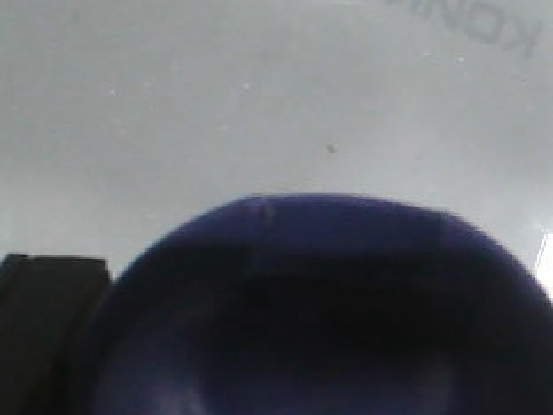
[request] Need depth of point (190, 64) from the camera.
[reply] about 14.8 cm
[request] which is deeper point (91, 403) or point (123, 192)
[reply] point (123, 192)
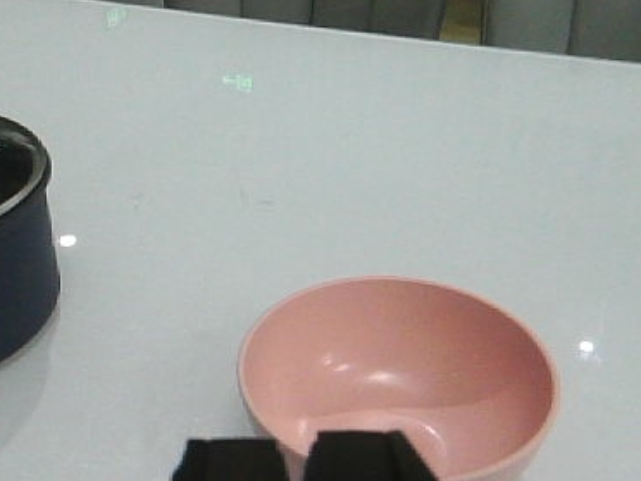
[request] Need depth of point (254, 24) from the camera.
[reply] about 93.9 cm
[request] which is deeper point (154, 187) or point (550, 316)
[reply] point (154, 187)
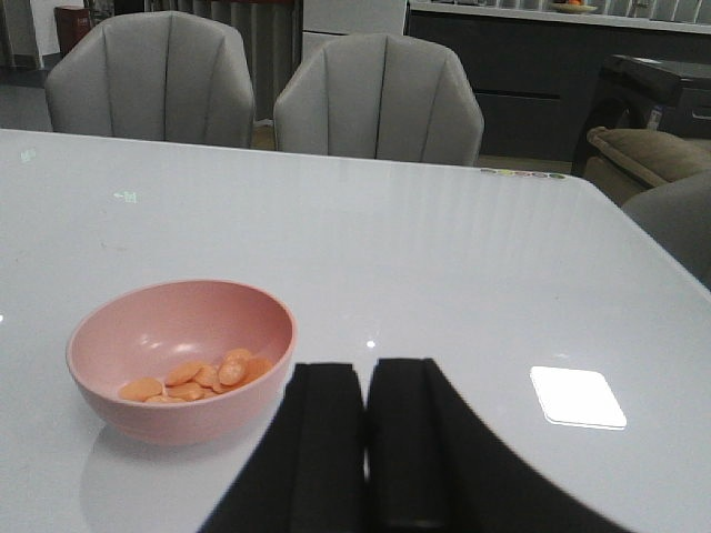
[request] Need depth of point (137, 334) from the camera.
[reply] about 37.3 cm
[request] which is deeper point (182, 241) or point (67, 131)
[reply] point (67, 131)
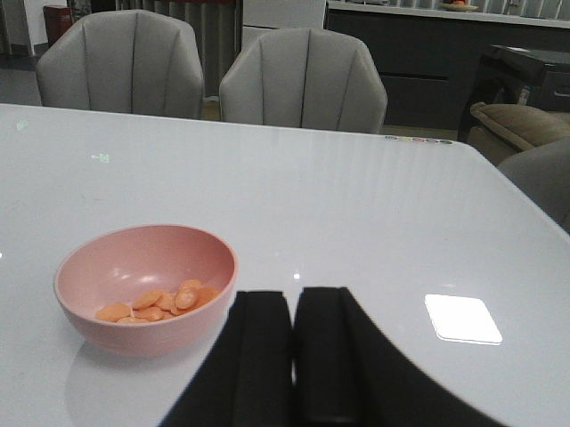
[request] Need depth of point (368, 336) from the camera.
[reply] about 9.4 cm
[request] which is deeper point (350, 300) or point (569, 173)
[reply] point (569, 173)
